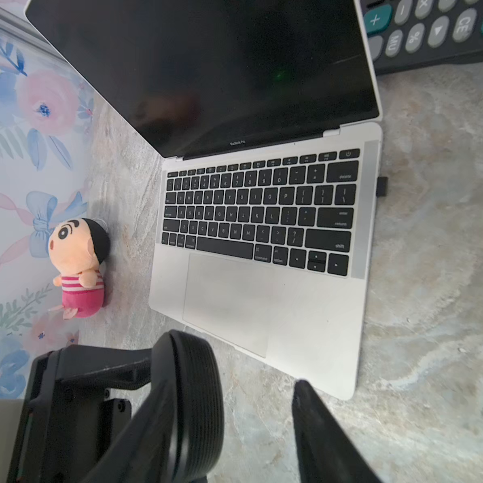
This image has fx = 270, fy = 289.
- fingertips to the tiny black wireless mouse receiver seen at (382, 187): right 12.0 centimeters, then up 2.4 centimeters, then forward 15.8 centimeters
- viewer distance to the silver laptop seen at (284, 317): 27.2 centimeters
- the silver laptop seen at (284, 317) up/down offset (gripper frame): down 9.8 centimeters
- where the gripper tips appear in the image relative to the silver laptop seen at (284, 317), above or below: below
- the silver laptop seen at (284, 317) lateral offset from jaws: right 4.7 centimeters
